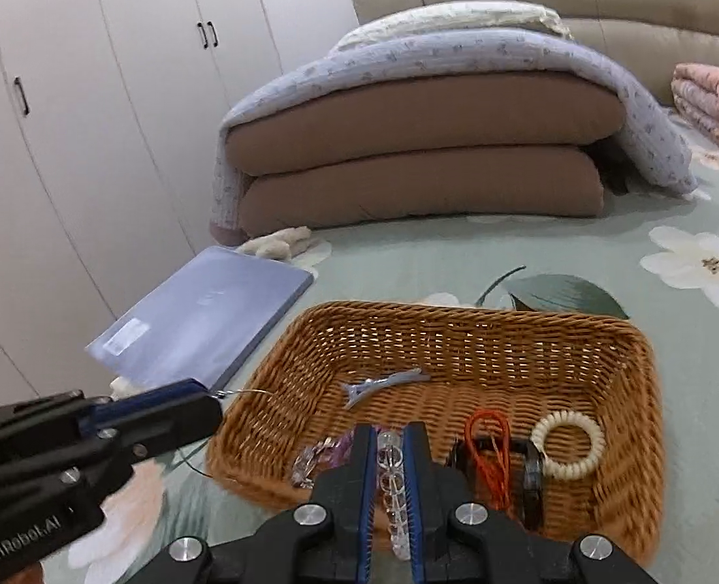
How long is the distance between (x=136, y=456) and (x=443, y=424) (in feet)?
0.733

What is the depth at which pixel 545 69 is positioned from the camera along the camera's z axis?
474 millimetres

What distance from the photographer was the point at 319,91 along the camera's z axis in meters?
0.570

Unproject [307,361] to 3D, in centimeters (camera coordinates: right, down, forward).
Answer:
(-4.6, 6.1, 35.1)

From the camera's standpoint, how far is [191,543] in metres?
0.066

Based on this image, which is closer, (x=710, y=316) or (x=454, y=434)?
(x=454, y=434)

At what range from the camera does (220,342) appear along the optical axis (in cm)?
44.1

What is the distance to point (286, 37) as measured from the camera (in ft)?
5.804

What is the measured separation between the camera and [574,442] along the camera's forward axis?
241mm

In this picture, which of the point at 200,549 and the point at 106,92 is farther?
the point at 106,92

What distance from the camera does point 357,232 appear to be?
25.54 inches

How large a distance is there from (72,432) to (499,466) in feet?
0.750

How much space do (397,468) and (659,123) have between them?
64.0cm

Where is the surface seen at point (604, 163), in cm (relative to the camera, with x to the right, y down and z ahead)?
(44.1, -24.9, 61.5)

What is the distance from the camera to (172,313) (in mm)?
474

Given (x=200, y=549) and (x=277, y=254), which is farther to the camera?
(x=277, y=254)

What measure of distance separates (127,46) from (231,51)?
22.76 inches

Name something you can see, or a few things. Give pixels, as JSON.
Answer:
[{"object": "clear beaded bracelet", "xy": [392, 489]}]
